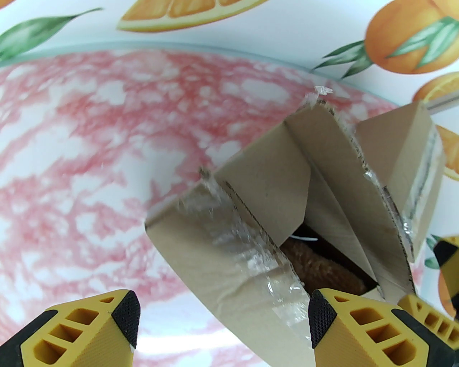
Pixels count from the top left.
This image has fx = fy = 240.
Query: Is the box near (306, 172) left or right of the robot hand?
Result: Looks like right.
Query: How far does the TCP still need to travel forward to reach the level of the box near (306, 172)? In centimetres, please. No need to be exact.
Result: Approx. 9 cm.
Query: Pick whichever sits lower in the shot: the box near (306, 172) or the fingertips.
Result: In the shot, the fingertips appear lower than the box near (306, 172).
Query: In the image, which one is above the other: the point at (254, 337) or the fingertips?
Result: The fingertips appear above the point at (254, 337) in the image.
